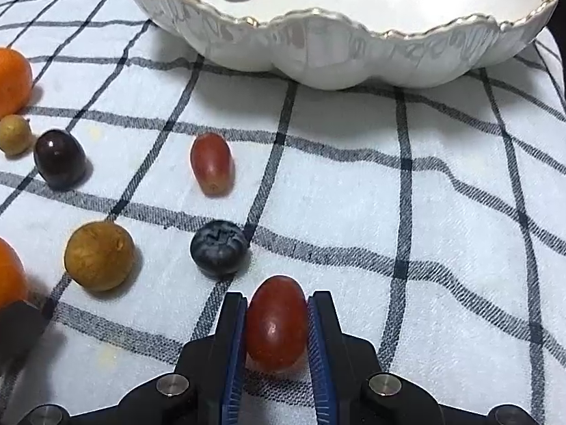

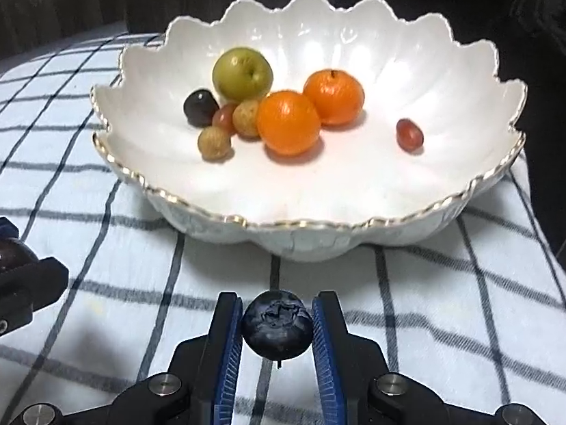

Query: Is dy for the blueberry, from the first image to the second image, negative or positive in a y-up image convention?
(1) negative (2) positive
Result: (1) negative
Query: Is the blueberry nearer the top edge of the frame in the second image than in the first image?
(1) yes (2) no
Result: (2) no
